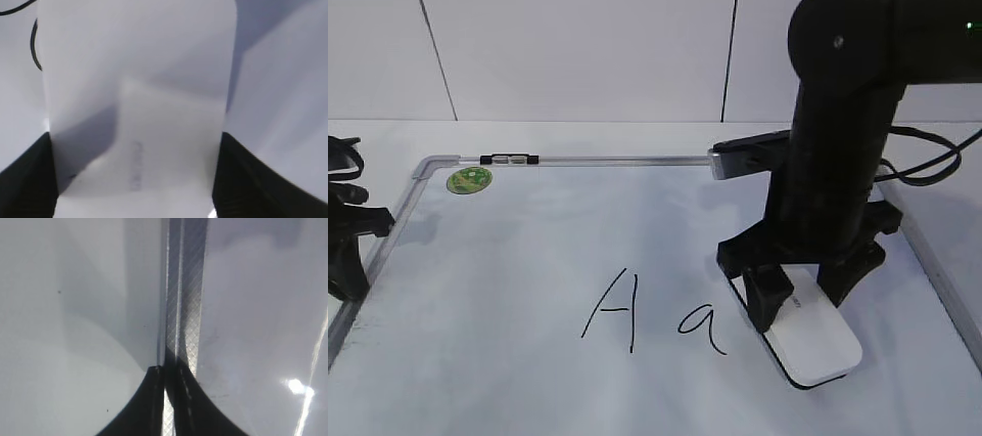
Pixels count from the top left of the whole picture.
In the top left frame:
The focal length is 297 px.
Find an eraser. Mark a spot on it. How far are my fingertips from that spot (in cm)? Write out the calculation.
Where the fingertips would meet: at (134, 149), depth ≈ 12.1 cm
Eraser: at (136, 74), depth ≈ 9.5 cm
Forward = object depth − fingertip depth = 9.5 − 12.1 = -2.6 cm
Right of the fingertips ≈ 0.1 cm
Down from the fingertips ≈ -3.0 cm
Distance = √(forward² + right² + down²) = √((-2.6)² + 0.1² + (-3.0)²) = 4.0 cm
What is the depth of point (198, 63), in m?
0.094
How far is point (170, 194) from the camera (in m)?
0.115
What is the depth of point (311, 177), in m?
0.202
